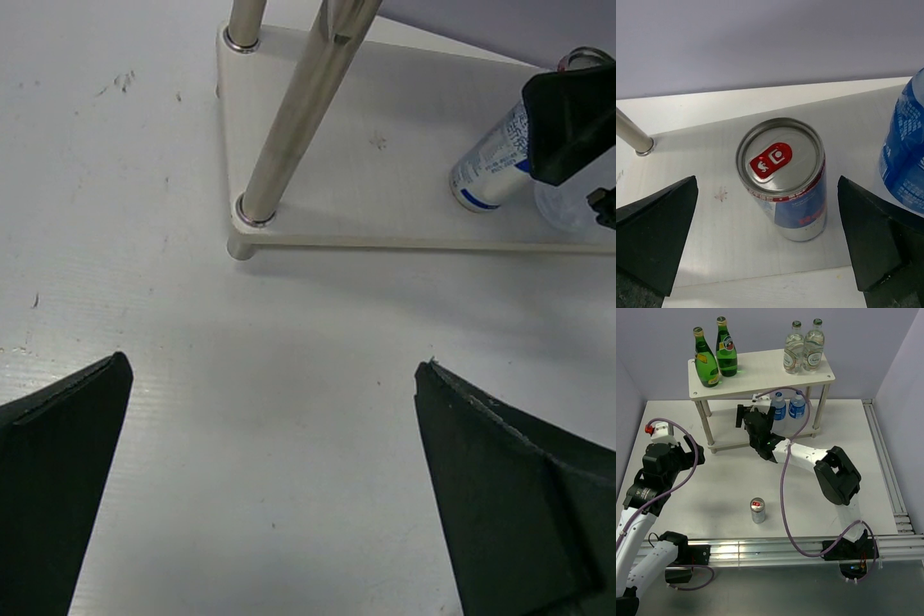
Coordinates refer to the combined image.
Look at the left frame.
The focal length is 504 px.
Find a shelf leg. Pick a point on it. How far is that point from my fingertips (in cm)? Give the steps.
Where the fingertips would meet: at (271, 370), depth ≈ 14.9 cm
Shelf leg: at (293, 116), depth ≈ 26.2 cm
Forward = object depth − fingertip depth = 26.2 − 14.9 = 11.3 cm
Right of the fingertips ≈ 0.7 cm
Down from the fingertips ≈ -12.0 cm
Total distance = √(forward² + right² + down²) = √(11.3² + 0.7² + (-12.0)²) = 16.5 cm
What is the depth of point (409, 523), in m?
0.398
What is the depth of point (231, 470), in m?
0.372
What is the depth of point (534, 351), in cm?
48.1
